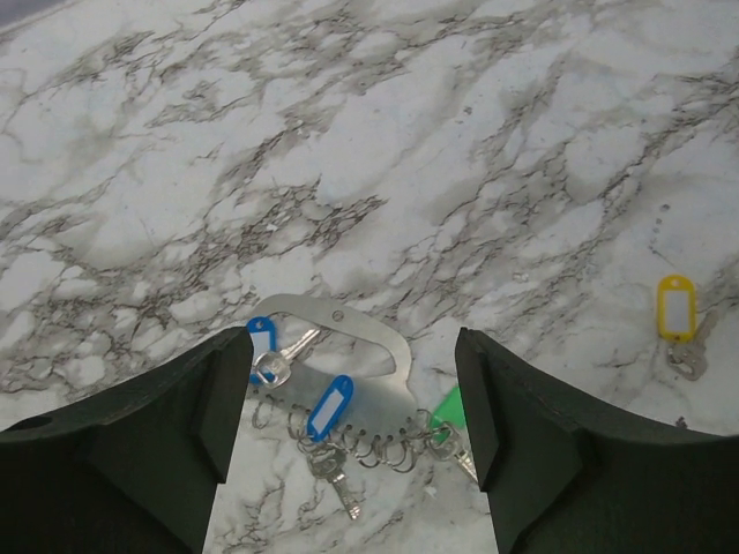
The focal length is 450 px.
Query: How much reach is still needed along the approach axis to get level with the yellow-tagged key seen at column 677, row 307?
Result: ~0.105 meters
Query: Sideways, where's the green-tagged key seen at column 448, row 409 compared to the fingertips?
Result: right: 0.058 meters
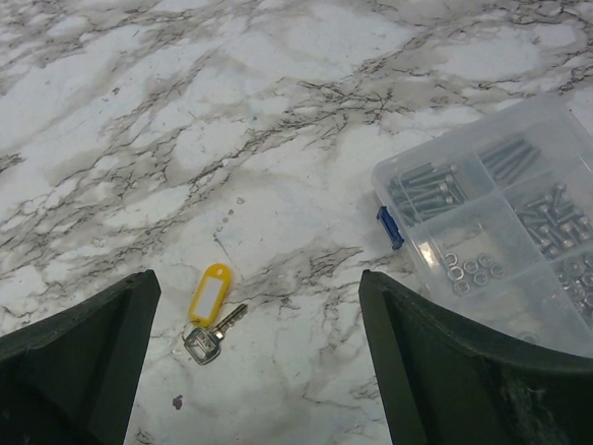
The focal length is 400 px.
Query: How much reach is still needed along the approach axis to get level with the yellow key seen at column 209, row 295?
Result: ~0.073 meters
Query: Sideways, where's the yellow key seen at column 209, row 295 compared to the fingertips?
Result: left: 0.039 meters
